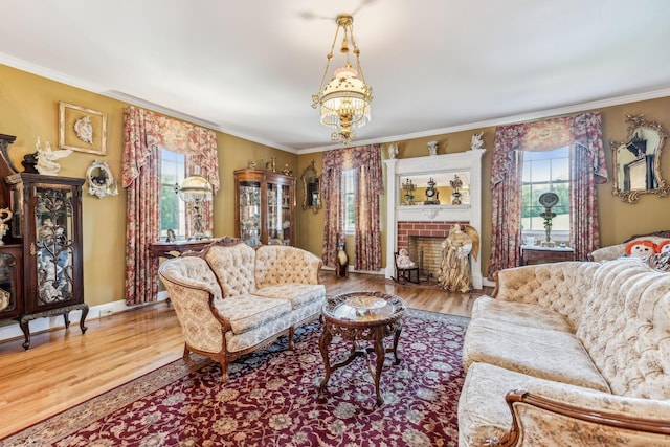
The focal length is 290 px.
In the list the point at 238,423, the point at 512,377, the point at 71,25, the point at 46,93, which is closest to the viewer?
the point at 512,377

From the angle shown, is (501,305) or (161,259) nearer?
(501,305)

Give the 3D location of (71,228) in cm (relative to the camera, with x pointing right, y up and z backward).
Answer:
(-282, -6, -312)

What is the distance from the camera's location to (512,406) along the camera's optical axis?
1.01m

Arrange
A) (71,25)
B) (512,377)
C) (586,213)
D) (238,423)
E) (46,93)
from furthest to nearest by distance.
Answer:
(586,213) > (46,93) > (71,25) > (238,423) > (512,377)

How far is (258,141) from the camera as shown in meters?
5.92

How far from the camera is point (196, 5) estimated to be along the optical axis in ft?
7.28

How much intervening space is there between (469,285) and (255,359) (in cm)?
369

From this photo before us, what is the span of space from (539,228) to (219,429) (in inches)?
203

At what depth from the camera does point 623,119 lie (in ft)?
13.4

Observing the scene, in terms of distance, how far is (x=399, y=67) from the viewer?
3.18 m

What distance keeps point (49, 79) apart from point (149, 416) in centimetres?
373

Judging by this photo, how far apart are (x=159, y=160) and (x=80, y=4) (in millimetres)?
2294

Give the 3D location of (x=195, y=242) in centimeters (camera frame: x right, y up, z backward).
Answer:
(-196, -26, -409)

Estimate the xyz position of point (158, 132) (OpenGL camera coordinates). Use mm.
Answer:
(-2510, 1296, -4148)

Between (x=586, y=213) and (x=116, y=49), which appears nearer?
(x=116, y=49)

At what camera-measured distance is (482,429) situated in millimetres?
1149

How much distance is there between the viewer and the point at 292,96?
3.92 meters

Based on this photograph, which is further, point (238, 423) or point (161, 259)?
point (161, 259)

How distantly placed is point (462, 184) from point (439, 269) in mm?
1621

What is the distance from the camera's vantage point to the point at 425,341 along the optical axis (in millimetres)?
2883

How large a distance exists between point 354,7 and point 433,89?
6.16ft

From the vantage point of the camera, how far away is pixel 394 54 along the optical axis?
2936 millimetres
